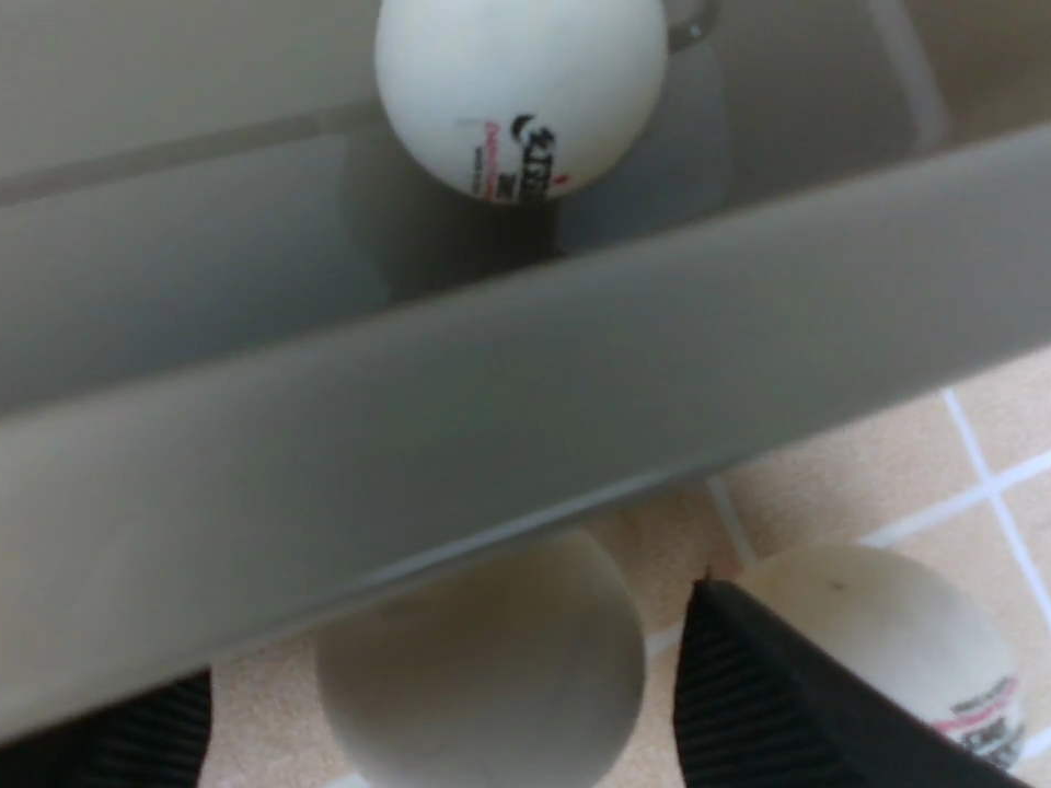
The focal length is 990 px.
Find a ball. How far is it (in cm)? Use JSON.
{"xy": [517, 78], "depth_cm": 12.3}
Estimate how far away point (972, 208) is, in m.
0.066
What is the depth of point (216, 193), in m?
0.146
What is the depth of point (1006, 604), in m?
0.166
